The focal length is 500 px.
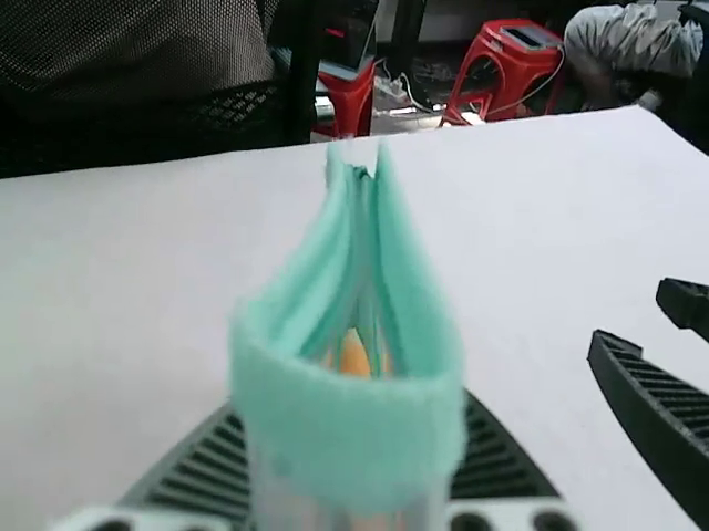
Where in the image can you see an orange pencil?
[353, 356]

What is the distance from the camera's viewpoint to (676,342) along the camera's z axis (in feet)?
1.09

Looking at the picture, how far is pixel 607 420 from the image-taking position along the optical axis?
28.5cm

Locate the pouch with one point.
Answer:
(356,422)
